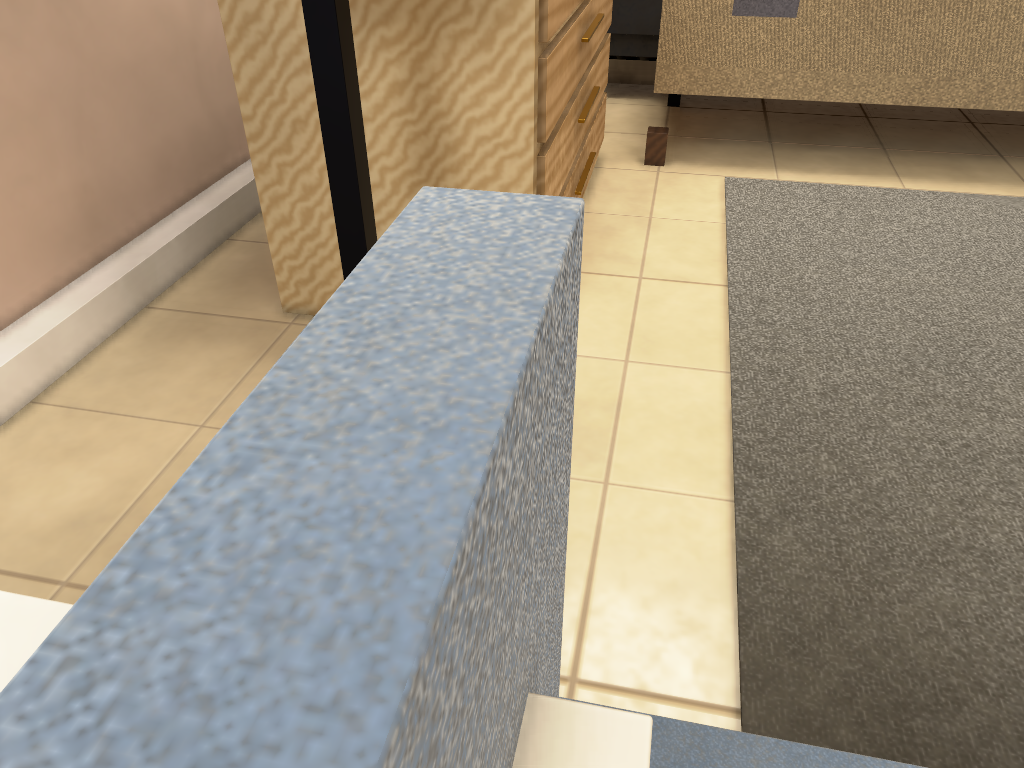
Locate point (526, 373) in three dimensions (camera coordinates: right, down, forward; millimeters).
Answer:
(5, -3, 247)

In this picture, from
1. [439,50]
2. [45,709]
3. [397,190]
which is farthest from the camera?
[397,190]

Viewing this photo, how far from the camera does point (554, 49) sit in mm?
1674

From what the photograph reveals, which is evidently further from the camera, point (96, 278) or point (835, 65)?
point (835, 65)

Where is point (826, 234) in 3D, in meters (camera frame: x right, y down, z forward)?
(1.013, -0.481, 2.442)

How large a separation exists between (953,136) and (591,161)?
1.883 m

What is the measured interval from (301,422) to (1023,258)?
8.710 ft

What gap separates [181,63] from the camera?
231.7 centimetres

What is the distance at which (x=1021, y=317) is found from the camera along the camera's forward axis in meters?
2.014

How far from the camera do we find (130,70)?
2.108 metres

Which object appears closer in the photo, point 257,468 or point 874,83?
point 257,468

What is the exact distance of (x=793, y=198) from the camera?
105.79 inches

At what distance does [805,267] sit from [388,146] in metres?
1.280

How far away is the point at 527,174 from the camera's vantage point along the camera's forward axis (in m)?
1.716

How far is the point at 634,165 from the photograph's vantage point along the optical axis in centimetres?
301.4

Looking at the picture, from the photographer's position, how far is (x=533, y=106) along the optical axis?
1.626m

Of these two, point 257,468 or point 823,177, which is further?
point 823,177

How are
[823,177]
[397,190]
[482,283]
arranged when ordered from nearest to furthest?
[482,283] < [397,190] < [823,177]

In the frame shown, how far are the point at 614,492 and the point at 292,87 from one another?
3.769 feet

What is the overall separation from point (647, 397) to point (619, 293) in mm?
497

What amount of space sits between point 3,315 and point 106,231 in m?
0.403

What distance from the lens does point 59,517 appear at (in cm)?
146.2

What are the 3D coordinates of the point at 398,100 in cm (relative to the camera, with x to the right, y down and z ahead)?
(-25.2, -62.8, 168.1)
